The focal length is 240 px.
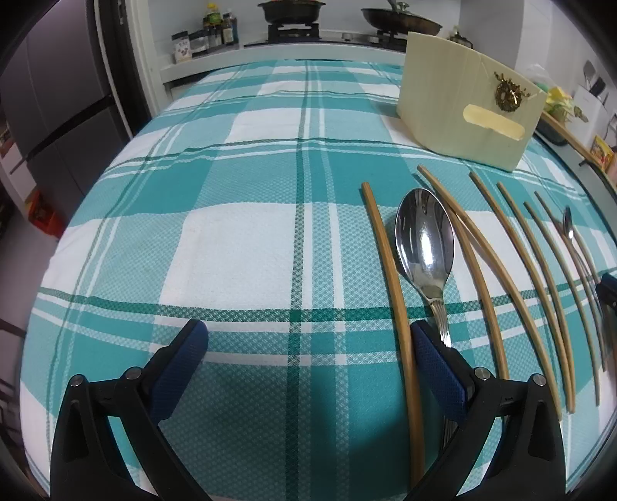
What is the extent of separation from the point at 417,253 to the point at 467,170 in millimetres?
150

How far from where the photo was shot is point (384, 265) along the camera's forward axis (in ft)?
0.422

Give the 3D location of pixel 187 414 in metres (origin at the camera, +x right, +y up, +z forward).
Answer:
(-0.056, -0.075, 0.083)

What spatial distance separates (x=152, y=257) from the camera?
13.4cm

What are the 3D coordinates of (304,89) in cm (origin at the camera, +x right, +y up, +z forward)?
(-0.3, 26.4, 31.4)

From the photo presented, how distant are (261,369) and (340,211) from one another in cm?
10.7

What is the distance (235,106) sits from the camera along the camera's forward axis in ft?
0.909

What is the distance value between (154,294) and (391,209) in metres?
0.163

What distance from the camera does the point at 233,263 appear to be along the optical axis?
13.1cm

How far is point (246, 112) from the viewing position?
26.1 centimetres

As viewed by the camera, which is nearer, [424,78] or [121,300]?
[121,300]

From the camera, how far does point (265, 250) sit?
13.6 centimetres

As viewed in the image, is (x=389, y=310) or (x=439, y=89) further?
(x=439, y=89)

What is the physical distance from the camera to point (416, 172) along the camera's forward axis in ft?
0.602

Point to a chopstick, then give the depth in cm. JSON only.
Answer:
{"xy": [390, 278], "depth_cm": 12.3}

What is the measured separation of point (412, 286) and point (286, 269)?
0.231 feet

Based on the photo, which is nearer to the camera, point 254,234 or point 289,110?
point 254,234

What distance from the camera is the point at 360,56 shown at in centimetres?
47.3
